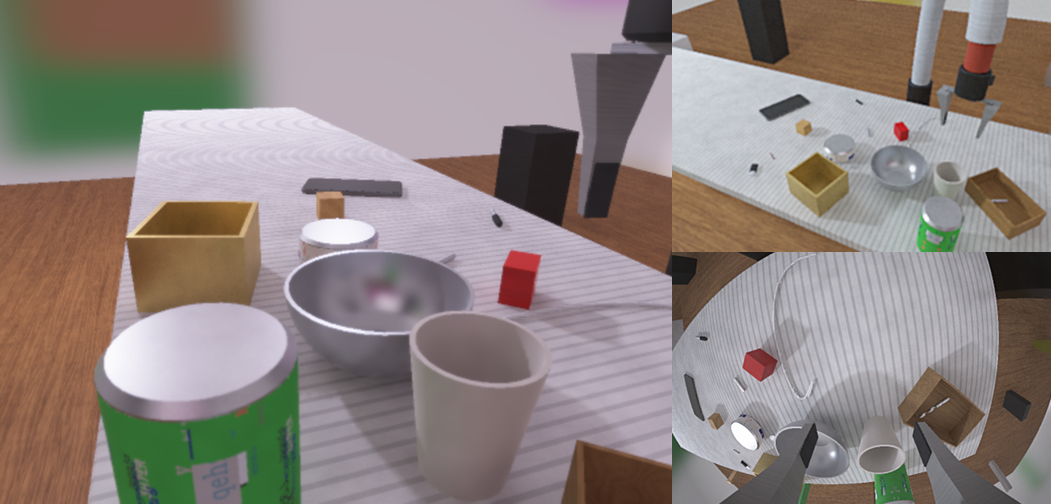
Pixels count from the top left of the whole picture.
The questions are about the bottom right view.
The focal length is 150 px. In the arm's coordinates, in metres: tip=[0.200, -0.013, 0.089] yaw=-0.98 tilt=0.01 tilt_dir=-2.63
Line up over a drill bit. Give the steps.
Drill bit: pixel (936, 406)
Where the gripper would land: (864, 377)
Gap right in the picture: about 0.122 m
Gap up in the picture: about -0.049 m
Picture right, in the arm's axes = (cos(yaw), sin(yaw)) = (cos(-0.98), sin(-0.98)) = (0.557, -0.830)
Picture up, in the arm's axes = (-sin(yaw), cos(yaw)) = (0.830, 0.557)
Move = gap right * picture right + gap up * picture up = 0.122 * (0.557, -0.830) + (-0.049) * (0.830, 0.557) = (0.027, -0.129) m
Goal = tip + move = (0.200, -0.013) + (0.027, -0.129) = (0.227, -0.142) m
Length of the move = sqrt(0.027^2 + (-0.129)^2) = 0.132 m
Lined up already (within 0.02 m)? 0.132 >= 0.02, so no
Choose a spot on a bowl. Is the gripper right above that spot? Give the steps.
Bowl: pixel (824, 452)
Where the gripper would land: (864, 377)
Gap right in the picture: about -0.085 m
Gap up in the picture: about -0.157 m
Picture right, in the arm's axes = (cos(yaw), sin(yaw)) = (cos(-0.98), sin(-0.98)) = (0.557, -0.830)
Picture up, in the arm's axes = (-sin(yaw), cos(yaw)) = (0.830, 0.557)
Move = gap right * picture right + gap up * picture up = -0.085 * (0.557, -0.830) + (-0.157) * (0.830, 0.557) = (-0.178, -0.017) m
Goal = tip + move = (0.200, -0.013) + (-0.178, -0.017) = (0.022, -0.030) m
Length of the move = sqrt((-0.178)^2 + (-0.017)^2) = 0.179 m
Lined up (within 0.02 m)? 0.179 >= 0.02, so no
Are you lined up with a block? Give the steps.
Block: pixel (759, 364)
Where the gripper would land: (864, 377)
Gap right in the picture: about -0.151 m
Gap up in the picture: about 0.036 m
Picture right, in the arm's axes = (cos(yaw), sin(yaw)) = (cos(-0.98), sin(-0.98)) = (0.557, -0.830)
Picture up, in the arm's axes = (-sin(yaw), cos(yaw)) = (0.830, 0.557)
Move = gap right * picture right + gap up * picture up = -0.151 * (0.557, -0.830) + 0.036 * (0.830, 0.557) = (-0.054, 0.145) m
Goal = tip + move = (0.200, -0.013) + (-0.054, 0.145) = (0.146, 0.132) m
Length of the move = sqrt((-0.054)^2 + 0.145^2) = 0.155 m
Lined up (within 0.02 m)? 0.155 >= 0.02, so no
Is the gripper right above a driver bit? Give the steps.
Driver bit: pixel (739, 384)
Where the gripper would land: (864, 377)
Gap right in the picture: about -0.249 m
Gap up in the picture: about -0.007 m
Picture right, in the arm's axes = (cos(yaw), sin(yaw)) = (cos(-0.98), sin(-0.98)) = (0.557, -0.830)
Picture up, in the arm's axes = (-sin(yaw), cos(yaw)) = (0.830, 0.557)
Move = gap right * picture right + gap up * picture up = -0.249 * (0.557, -0.830) + (-0.007) * (0.830, 0.557) = (-0.145, 0.203) m
Goal = tip + move = (0.200, -0.013) + (-0.145, 0.203) = (0.055, 0.190) m
Length of the move = sqrt((-0.145)^2 + 0.203^2) = 0.249 m
Lined up (within 0.02 m)? 0.249 >= 0.02, so no
